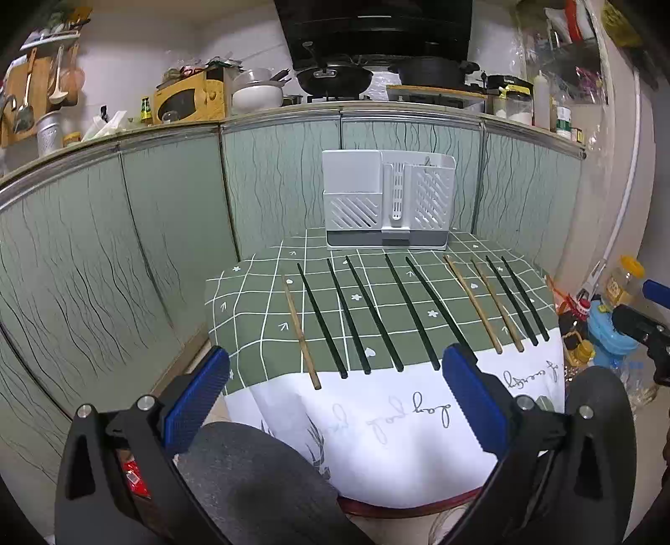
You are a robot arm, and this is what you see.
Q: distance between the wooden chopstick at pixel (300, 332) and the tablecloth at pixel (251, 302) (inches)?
3.7 inches
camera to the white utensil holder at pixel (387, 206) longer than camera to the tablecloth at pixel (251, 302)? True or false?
true
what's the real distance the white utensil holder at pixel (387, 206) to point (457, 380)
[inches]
15.5 inches
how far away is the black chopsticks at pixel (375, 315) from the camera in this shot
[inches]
12.8 inches
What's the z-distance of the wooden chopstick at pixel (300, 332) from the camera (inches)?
11.8 inches
